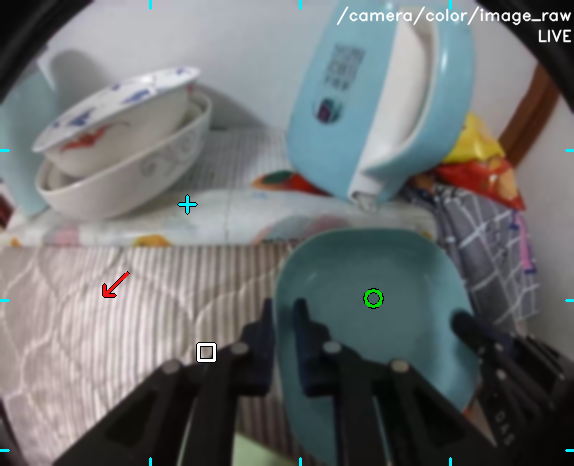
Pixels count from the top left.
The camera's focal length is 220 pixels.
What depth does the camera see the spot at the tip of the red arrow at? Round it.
about 6 inches

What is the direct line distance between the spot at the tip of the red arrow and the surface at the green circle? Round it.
about 9 inches

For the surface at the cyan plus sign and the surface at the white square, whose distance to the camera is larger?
the surface at the cyan plus sign

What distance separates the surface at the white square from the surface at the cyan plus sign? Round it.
about 5 inches

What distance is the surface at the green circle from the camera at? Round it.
about 6 inches

